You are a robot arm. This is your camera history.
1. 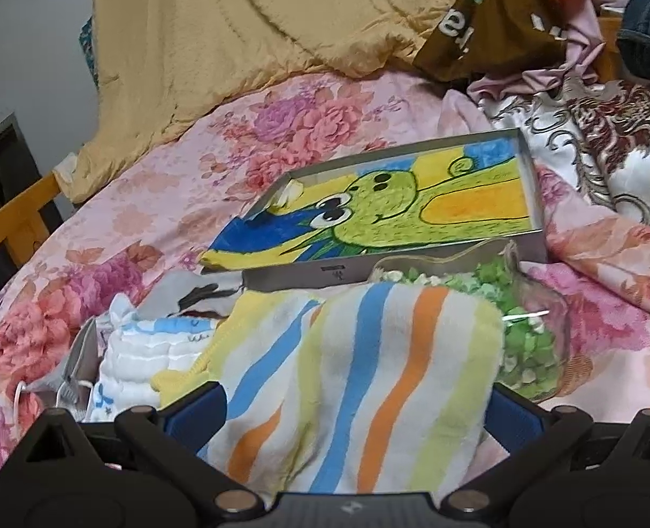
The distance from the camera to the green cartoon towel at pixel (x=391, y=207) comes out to 44.7cm.
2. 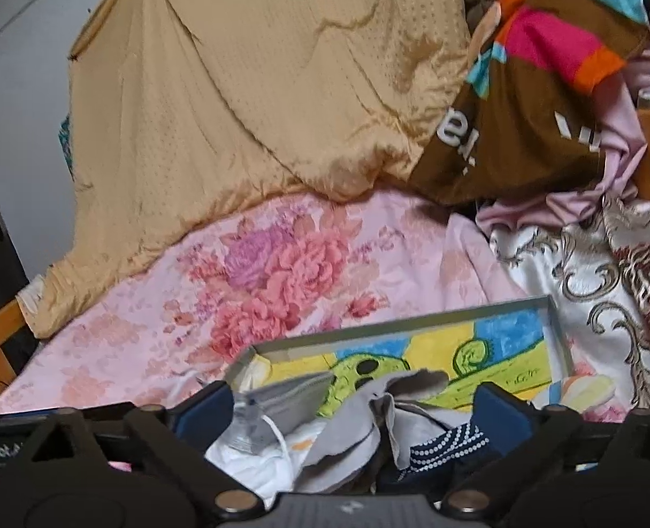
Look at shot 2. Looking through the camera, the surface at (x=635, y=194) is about 35.4cm away.
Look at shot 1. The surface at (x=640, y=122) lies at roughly 25.9cm from the camera.
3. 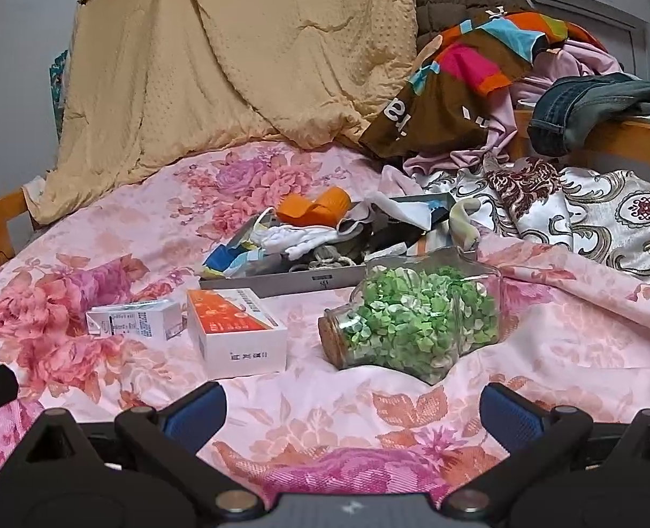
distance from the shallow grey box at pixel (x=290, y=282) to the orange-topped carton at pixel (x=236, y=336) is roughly 14.6cm
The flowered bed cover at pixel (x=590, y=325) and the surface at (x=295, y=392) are 25.4cm apart.
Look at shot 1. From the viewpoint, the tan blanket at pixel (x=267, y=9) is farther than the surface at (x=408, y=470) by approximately 72.2cm.
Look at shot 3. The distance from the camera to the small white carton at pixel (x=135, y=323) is 40.0cm.
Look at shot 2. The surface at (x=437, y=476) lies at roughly 18.6cm from the camera.
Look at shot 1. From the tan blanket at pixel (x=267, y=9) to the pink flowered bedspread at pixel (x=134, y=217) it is 64.0cm.
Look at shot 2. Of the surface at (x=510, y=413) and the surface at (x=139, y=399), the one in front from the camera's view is the surface at (x=510, y=413).
